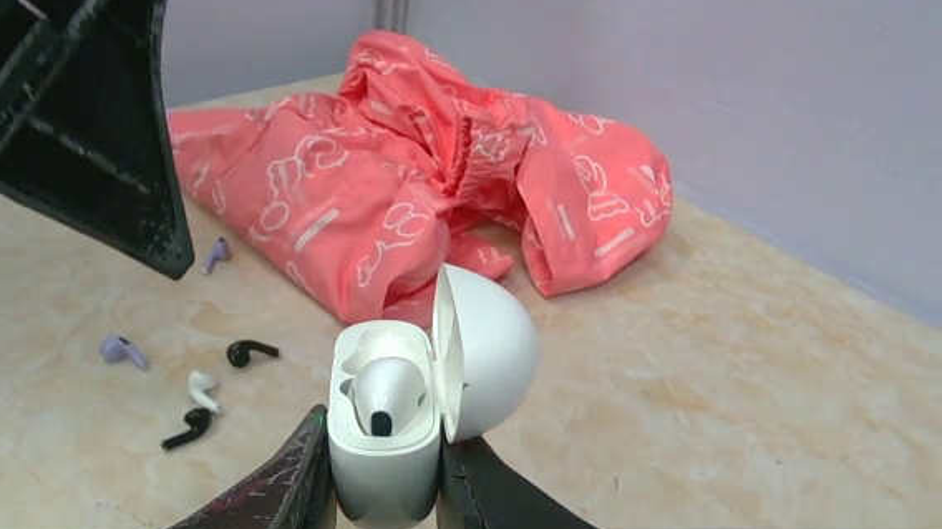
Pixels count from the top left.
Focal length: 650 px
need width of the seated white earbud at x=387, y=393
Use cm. 1.4 centimetres
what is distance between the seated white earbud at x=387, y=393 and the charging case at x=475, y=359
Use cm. 1.7 centimetres
